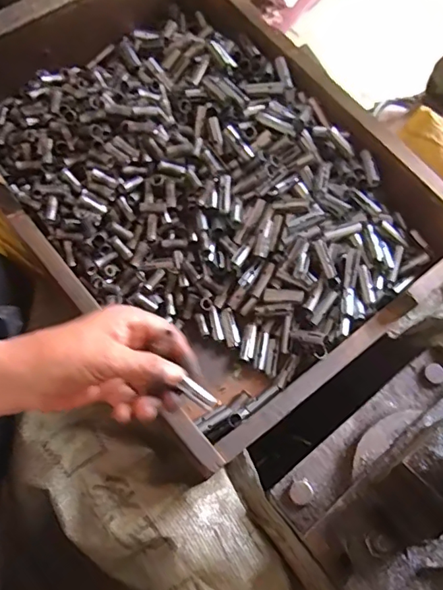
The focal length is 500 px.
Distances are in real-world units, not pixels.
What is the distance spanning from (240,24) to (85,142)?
0.229m

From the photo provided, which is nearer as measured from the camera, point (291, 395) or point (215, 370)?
point (291, 395)

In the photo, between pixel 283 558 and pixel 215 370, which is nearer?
pixel 283 558

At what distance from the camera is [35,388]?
0.323 metres

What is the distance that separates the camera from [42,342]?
0.328 metres

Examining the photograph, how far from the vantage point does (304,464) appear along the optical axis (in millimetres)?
418

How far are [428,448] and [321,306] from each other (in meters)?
0.170

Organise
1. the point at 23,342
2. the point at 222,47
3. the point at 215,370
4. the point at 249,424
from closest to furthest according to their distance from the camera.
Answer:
the point at 23,342 < the point at 249,424 < the point at 215,370 < the point at 222,47

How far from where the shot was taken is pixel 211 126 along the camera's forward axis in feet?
1.692

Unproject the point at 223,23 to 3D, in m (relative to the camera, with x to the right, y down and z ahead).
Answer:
(0.001, -0.297, 0.575)

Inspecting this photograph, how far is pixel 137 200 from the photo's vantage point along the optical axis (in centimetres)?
48.5

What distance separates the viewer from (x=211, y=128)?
0.516 m

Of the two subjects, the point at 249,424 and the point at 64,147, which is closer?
the point at 249,424

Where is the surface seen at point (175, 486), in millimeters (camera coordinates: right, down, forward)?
(-42, 172, 434)

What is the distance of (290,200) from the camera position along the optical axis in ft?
1.622

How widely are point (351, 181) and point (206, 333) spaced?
8.06 inches

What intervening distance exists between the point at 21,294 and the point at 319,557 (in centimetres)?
36.7

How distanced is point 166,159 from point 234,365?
209 millimetres

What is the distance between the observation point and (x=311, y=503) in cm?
40.4

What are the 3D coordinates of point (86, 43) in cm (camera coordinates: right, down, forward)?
(-14.6, -26.9, 55.9)

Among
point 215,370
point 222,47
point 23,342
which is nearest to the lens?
point 23,342

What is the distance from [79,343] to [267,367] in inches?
7.95

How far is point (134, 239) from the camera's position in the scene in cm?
49.0
